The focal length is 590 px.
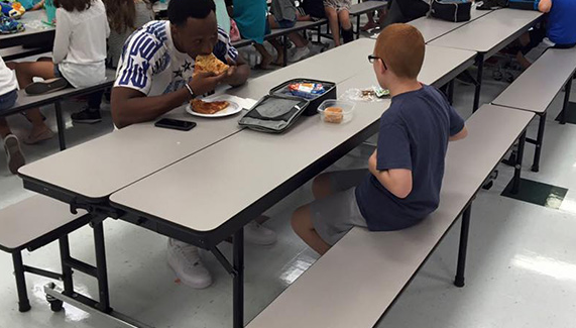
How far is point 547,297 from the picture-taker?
2.57 metres

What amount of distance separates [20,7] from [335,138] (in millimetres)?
3279

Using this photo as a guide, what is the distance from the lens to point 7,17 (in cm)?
420

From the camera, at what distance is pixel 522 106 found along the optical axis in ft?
11.9

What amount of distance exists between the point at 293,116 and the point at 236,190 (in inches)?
22.9

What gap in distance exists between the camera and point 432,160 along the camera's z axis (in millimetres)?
2071

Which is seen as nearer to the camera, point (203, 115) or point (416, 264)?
point (416, 264)

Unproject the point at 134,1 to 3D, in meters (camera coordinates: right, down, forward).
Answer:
(-1.11, -1.18, 4.36)

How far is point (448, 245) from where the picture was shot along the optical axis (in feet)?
9.73

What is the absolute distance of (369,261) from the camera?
1.97 meters

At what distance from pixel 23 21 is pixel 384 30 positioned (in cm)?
335

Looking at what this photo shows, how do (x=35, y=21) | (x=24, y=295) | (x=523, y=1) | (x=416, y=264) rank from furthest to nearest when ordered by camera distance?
(x=523, y=1) → (x=35, y=21) → (x=24, y=295) → (x=416, y=264)

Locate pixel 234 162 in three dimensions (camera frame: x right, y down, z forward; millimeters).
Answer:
(-187, -4, 2086)

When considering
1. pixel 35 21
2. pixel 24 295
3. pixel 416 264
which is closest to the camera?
pixel 416 264

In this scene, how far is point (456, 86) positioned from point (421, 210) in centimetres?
372

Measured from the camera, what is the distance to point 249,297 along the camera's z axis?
101 inches

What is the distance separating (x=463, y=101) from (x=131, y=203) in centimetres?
396

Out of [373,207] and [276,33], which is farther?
[276,33]

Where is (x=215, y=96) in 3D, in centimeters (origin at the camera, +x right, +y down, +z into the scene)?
(-33, -31, 273)

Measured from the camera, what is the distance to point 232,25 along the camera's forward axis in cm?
536

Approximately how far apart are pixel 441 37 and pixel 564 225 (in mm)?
1692

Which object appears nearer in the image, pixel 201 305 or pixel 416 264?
pixel 416 264

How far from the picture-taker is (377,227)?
2.16m
